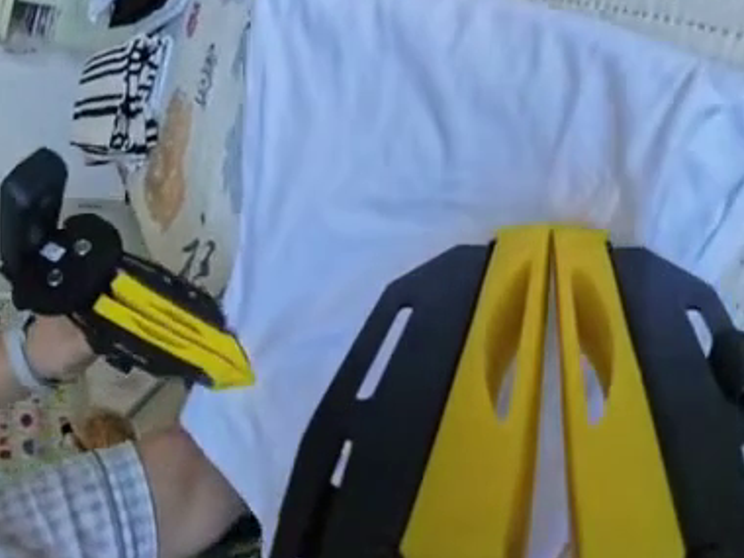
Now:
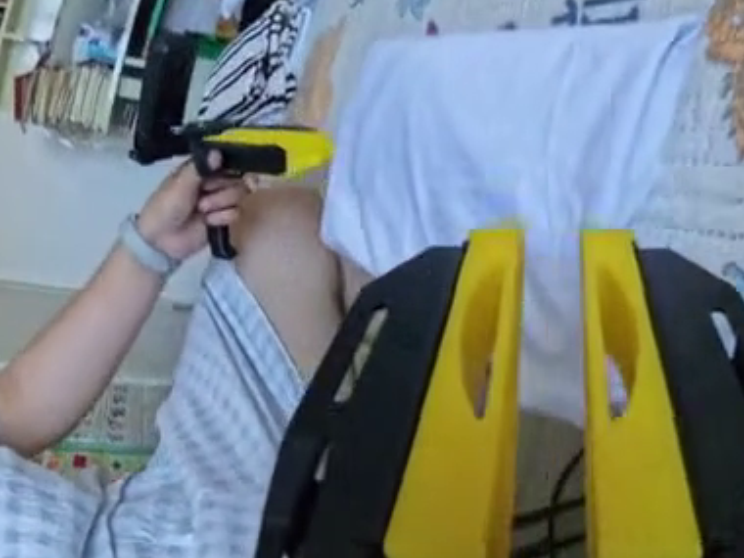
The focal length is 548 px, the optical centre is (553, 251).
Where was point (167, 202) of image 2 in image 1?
[44, 334]
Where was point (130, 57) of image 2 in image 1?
out of view
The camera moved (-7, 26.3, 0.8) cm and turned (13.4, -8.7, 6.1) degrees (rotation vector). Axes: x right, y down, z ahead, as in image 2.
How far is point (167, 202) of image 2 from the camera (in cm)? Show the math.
In image 1: (44, 334)
Lens distortion: too large to triangulate
Estimated depth ≈ 40.9 cm
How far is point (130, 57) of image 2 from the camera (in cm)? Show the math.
In image 1: out of view, so can't triangulate
Estimated depth ≈ 172.9 cm
